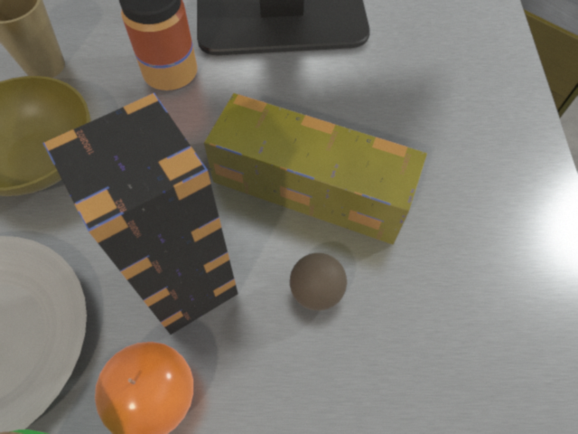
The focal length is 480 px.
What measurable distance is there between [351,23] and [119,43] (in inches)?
11.66

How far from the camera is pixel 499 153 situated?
0.536 metres

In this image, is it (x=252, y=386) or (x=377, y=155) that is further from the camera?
(x=377, y=155)

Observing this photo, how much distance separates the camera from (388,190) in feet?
1.410

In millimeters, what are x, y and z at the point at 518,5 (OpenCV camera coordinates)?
(311, -285, 653)

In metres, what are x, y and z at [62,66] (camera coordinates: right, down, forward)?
(-0.275, -0.183, 0.588)

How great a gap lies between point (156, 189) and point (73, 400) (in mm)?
250

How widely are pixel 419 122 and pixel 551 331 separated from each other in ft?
0.846

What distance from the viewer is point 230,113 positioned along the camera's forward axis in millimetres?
470

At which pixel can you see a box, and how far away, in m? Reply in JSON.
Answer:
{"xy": [314, 166], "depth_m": 0.441}

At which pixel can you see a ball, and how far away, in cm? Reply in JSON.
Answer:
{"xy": [318, 281], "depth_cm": 41.0}

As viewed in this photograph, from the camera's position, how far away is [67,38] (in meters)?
0.616

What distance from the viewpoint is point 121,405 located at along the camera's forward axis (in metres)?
0.347

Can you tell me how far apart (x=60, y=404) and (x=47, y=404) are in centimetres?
2.1

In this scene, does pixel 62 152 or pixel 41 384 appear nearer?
pixel 62 152

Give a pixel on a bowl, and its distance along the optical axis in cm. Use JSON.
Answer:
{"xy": [32, 125], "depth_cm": 54.3}

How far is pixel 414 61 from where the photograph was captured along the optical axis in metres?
0.602

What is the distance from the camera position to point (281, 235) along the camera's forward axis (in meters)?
0.486

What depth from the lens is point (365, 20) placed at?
2.041 feet
